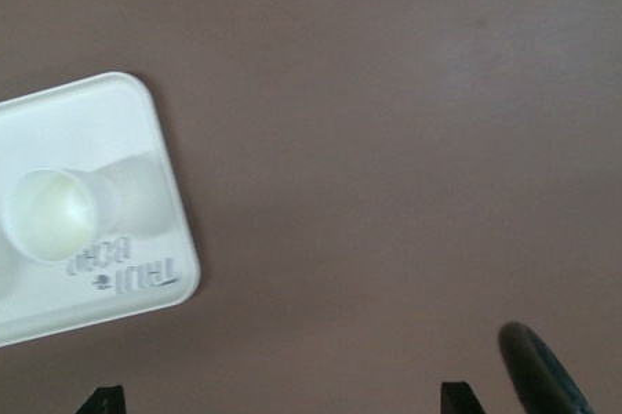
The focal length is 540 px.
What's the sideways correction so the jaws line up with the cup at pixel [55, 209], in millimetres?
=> Close to 215 mm left.
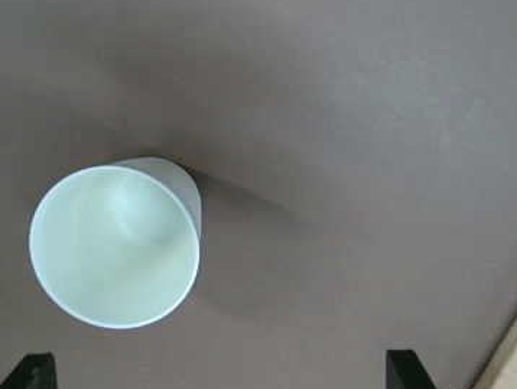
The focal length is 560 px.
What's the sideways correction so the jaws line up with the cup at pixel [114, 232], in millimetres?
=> Close to 71 mm left.
